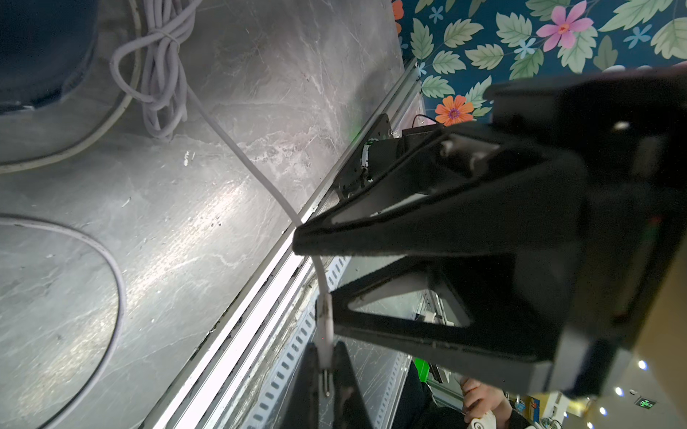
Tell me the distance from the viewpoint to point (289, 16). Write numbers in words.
Two hundred seventy-six millimetres.
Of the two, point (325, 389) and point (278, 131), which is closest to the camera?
Point (325, 389).
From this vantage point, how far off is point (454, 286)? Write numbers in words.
One hundred four millimetres.
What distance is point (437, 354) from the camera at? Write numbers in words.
Eighty-eight millimetres.
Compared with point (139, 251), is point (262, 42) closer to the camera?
No.
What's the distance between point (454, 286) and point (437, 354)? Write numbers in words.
Twenty-eight millimetres.
